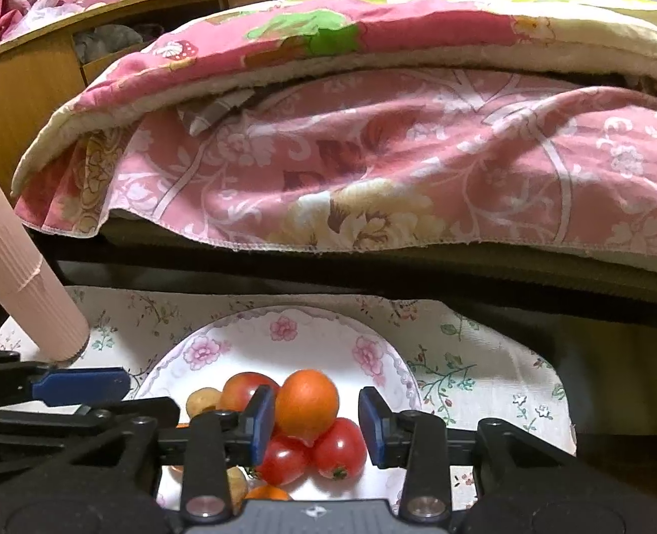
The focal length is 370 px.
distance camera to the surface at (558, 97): 16 centimeters.
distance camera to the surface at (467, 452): 8 centimeters.
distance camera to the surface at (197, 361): 24 centimeters.
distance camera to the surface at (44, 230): 26 centimeters.
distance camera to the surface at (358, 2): 22 centimeters.
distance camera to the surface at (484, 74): 19 centimeters.
